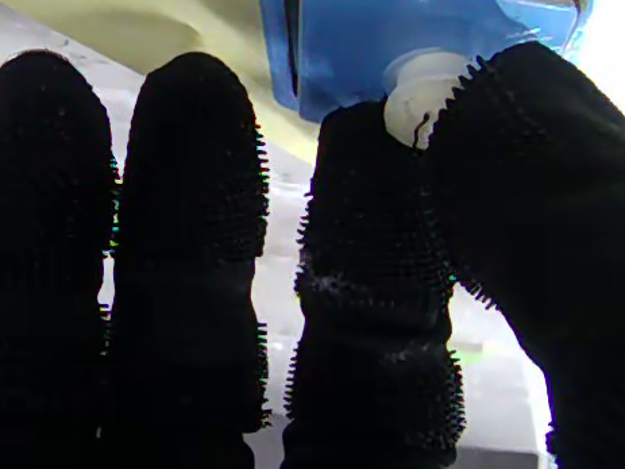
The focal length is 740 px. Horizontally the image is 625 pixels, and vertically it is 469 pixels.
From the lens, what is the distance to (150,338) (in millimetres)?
93

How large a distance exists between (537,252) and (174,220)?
1.64 inches

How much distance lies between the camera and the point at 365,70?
10.6cm

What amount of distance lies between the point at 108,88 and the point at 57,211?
3.9 centimetres

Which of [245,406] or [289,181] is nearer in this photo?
[245,406]

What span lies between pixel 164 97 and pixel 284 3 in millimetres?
19

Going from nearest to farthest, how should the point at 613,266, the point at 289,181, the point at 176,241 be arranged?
1. the point at 613,266
2. the point at 176,241
3. the point at 289,181

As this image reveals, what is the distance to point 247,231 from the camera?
0.097 m

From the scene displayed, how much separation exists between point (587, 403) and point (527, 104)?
2.8 cm

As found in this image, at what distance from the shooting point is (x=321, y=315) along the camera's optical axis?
0.108 m

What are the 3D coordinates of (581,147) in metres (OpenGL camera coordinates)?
(0.023, 0.008, -0.073)

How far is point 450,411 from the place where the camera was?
11.3cm

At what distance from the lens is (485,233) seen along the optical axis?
7.9 centimetres

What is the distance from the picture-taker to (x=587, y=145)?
7.3 cm

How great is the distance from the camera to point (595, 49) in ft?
0.337

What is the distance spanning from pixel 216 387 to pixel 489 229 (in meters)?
0.039

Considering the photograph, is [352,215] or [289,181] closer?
[352,215]

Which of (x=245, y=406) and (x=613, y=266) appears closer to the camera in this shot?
(x=613, y=266)

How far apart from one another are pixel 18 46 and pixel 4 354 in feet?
0.163

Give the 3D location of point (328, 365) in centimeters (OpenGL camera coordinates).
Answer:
(0.2, -1.8, -10.8)

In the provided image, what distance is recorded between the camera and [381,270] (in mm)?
105

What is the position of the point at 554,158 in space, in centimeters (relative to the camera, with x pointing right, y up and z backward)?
(2.1, 0.7, -7.4)

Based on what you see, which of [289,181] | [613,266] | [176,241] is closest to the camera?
[613,266]
